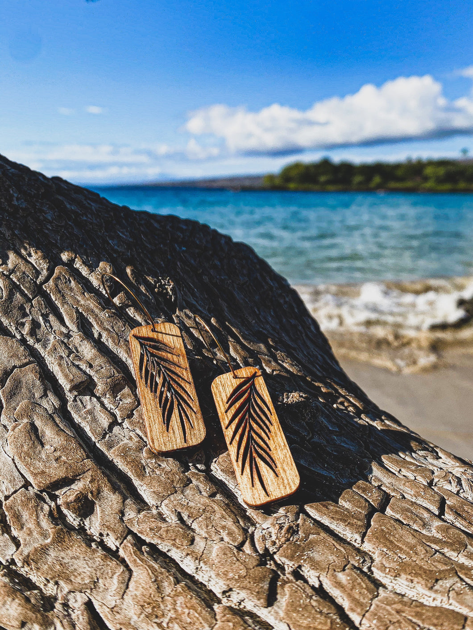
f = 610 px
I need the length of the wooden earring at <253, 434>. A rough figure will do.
Around 5 centimeters.
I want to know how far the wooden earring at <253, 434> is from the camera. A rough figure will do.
Around 16 centimeters.
